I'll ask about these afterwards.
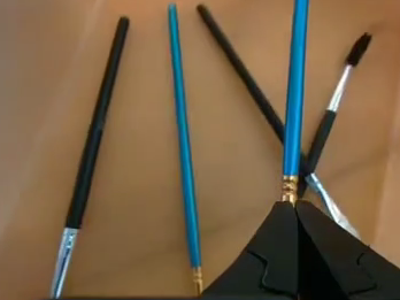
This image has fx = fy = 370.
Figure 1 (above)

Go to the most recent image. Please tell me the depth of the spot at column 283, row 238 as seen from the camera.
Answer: 3.0 in
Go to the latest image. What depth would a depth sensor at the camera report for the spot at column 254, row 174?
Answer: 7.2 in
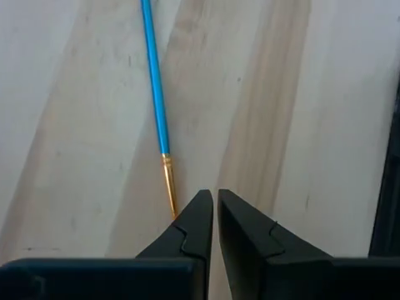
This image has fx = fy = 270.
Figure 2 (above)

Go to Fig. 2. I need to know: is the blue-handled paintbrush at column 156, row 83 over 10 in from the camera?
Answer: no
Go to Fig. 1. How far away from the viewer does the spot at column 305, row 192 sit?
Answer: 7.1 in
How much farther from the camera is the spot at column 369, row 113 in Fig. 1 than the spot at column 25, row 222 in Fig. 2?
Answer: 2.9 in
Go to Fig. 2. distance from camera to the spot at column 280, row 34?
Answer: 6.1 in
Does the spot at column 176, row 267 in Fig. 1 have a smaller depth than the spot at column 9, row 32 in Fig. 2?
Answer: no
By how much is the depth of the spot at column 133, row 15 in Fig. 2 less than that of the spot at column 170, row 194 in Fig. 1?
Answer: 1.7 in
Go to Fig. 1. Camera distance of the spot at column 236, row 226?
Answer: 7.0 in
